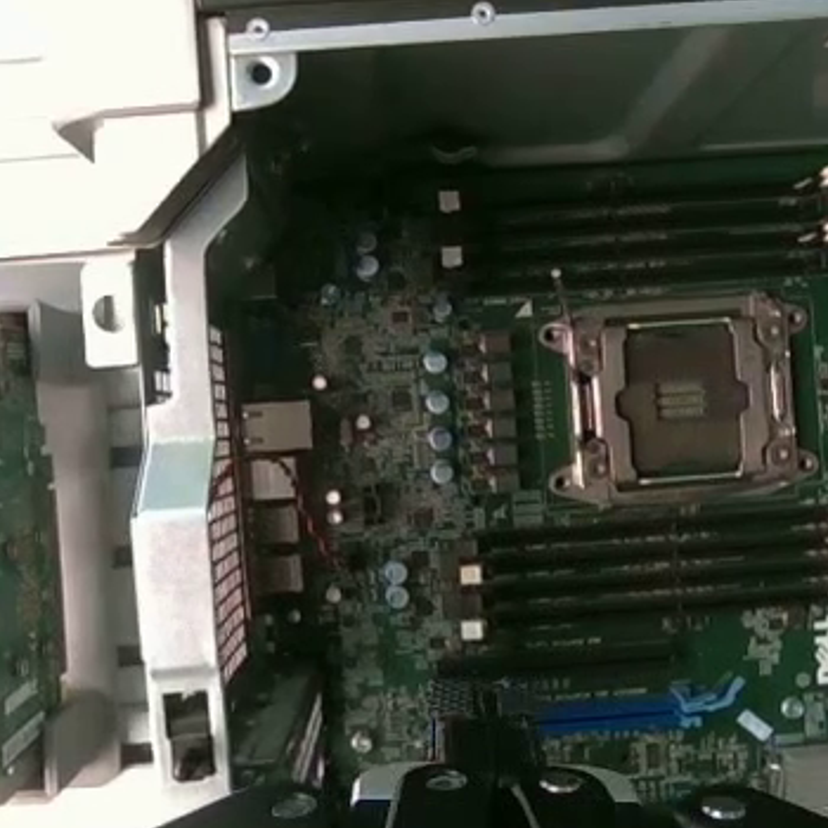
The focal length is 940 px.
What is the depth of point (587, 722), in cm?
34.9
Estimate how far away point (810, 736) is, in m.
0.355
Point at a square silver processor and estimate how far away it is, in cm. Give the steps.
Position in the image: (680, 384)
Opposite edges: (572, 409), (791, 391)
Apparent span = sqrt((791 - 572)^2 + (409 - 391)^2) = 220 px
Physical span: about 8.3 cm
Depth = focal length * physical span / apparent span = 940 * 8.3 / 220 = 35.5 cm
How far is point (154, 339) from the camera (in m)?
0.223
